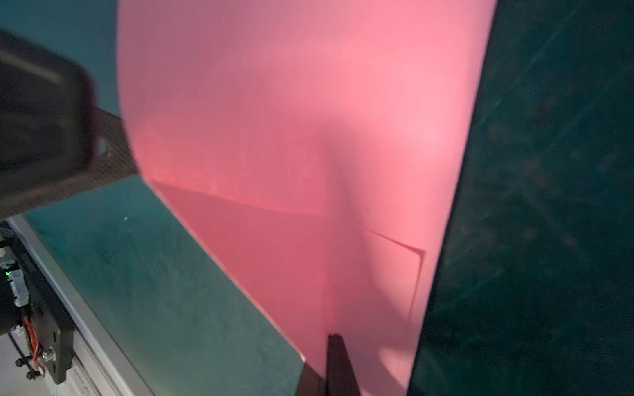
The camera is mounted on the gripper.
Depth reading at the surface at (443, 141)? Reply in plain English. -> Along the camera's viewing axis, the surface at (443, 141) is 73 millimeters out.
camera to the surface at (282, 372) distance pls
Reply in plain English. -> The camera sees the surface at (282, 372) at a depth of 118 millimeters.
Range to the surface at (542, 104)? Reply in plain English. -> Seen from the camera, the surface at (542, 104) lies at a depth of 63 millimeters.
